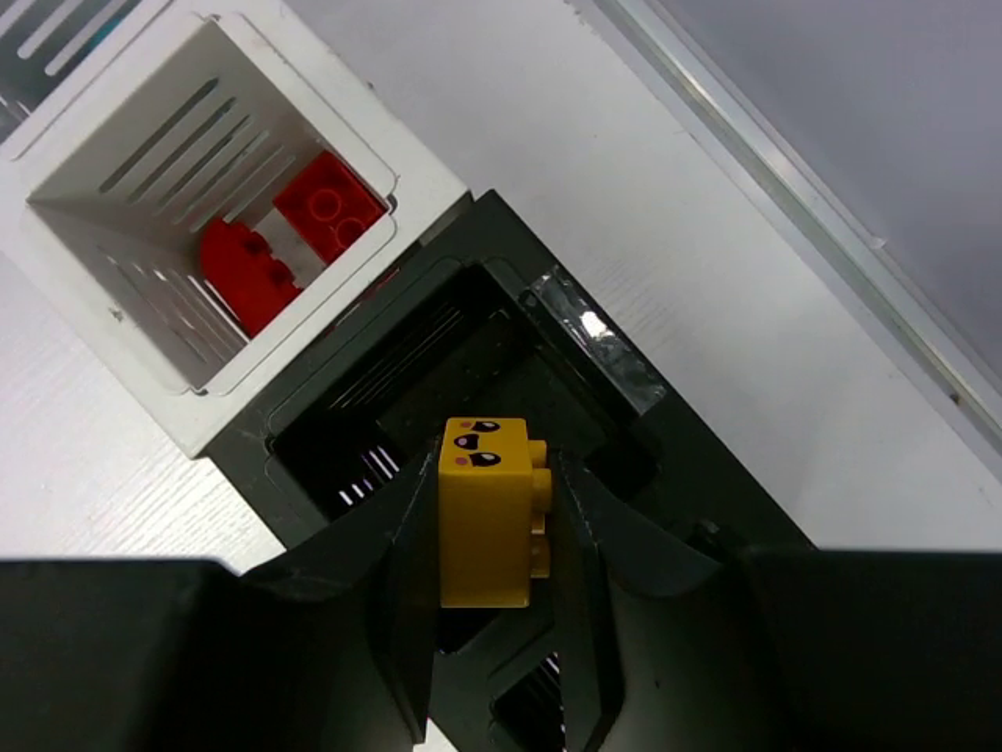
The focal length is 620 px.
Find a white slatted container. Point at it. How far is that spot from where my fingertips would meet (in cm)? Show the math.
Where the fingertips would meet: pixel (495, 460), depth ≈ 14.9 cm
White slatted container: pixel (185, 121), depth ≈ 18.9 cm
Ahead = object depth − fingertip depth = 18.9 − 14.9 = 4.0 cm
Right of the fingertips ≈ -9.6 cm
Down from the fingertips ≈ -9.9 cm
Total distance = √(ahead² + right² + down²) = √(4.0² + (-9.6)² + (-9.9)²) = 14.4 cm
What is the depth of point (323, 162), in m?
0.249
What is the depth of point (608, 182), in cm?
28.7
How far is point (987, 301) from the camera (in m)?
0.287
